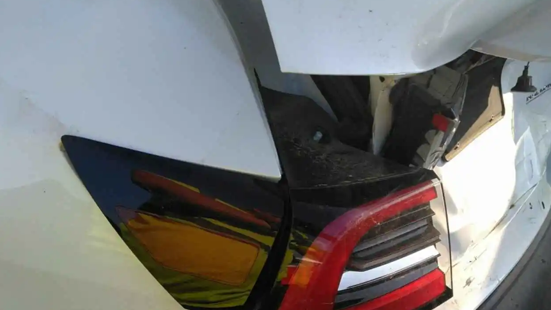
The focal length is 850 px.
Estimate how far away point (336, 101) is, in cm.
119.0
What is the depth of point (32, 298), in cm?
101.5
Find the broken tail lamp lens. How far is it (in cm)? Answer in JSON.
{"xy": [185, 221], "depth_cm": 97.6}
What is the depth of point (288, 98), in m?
1.168
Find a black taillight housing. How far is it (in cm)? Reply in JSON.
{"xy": [283, 233], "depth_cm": 98.8}
